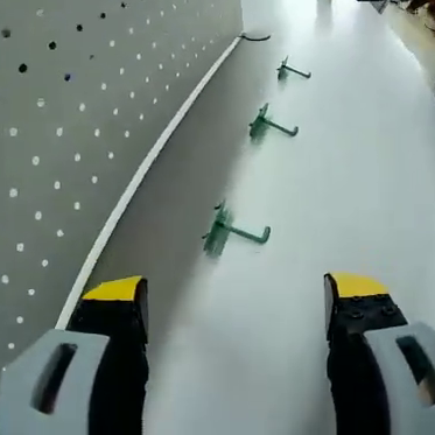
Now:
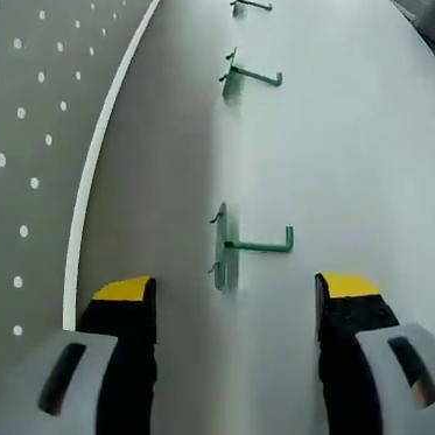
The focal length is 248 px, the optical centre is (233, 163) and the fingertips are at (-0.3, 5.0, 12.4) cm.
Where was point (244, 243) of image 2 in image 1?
[233, 227]
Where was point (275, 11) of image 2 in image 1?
[313, 79]
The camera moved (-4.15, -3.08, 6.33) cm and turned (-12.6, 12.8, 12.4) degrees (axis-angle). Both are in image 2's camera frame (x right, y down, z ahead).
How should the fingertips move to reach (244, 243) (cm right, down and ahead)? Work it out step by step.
Same point in image 1: (233, 227)
Lens distortion: small
Corrected for the turn = (233, 227) rotated by (12.6, -12.8, -12.4) degrees = (186, 177)
Shift in y = 177 - 243 = -66 px
Pixels from centre = 177 - 163 = 14 px
Depth = (focal length * move down - pixels from centre * move ahead) / shift = (248 * (-3.08) - 14 * 6.33) / (-66) = (-763.84 - 88.62) / (-66) = -852.46 / (-66) = 12.9 cm
Right of the camera = (x - centre x) * depth / focal length = (244 - 233) * 12.9 / 248 = 0.6 cm
Down from the camera = (y - centre y) * depth / focal length = (243 - 163) * 12.9 / 248 = 4.2 cm
Offset = (right, down, depth) - fingertips = (0.6, 4.2, 12.9) - (-0.3, 5.0, 12.4) = (0.9, -0.8, 0.5) cm
If I closed now, would that point be between the fingertips? yes
